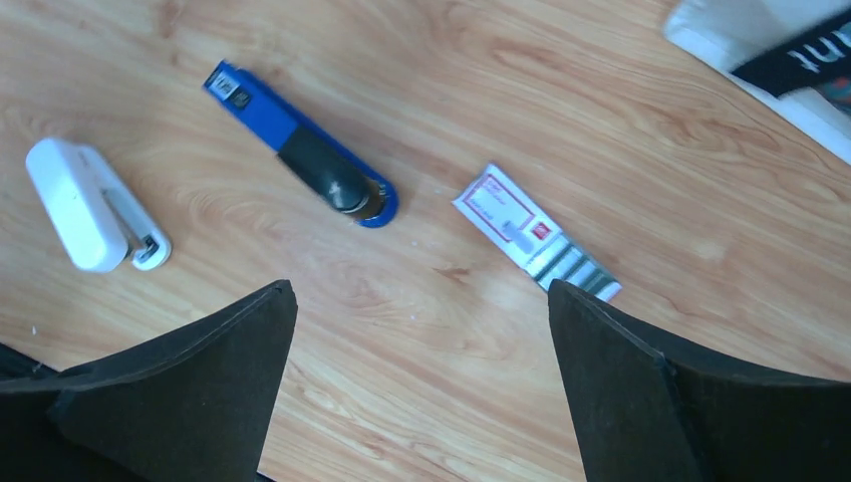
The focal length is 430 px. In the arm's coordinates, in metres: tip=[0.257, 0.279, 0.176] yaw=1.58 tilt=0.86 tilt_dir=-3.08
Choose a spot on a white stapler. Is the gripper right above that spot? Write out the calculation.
White stapler: pixel (107, 231)
Going straight down, the gripper lands at: (436, 259)
Error right in the picture ≈ -0.207 m
Error up in the picture ≈ 0.021 m
Picture right, in the arm's axes = (cos(yaw), sin(yaw)) = (cos(1.58), sin(1.58)) = (-0.009, 1.000)
Picture up, in the arm's axes = (-sin(yaw), cos(yaw)) = (-1.000, -0.009)
Move = error right × picture right + error up × picture up = -0.207 × (-0.009, 1.000) + 0.021 × (-1.000, -0.009) = (-0.019, -0.207) m
Goal = tip + move = (0.257, 0.279) + (-0.019, -0.207) = (0.238, 0.072) m
Distance to move = √((-0.019)² + (-0.207)²) = 0.208 m
Lined up (within 0.02 m)? 0.208 ≥ 0.02, so no
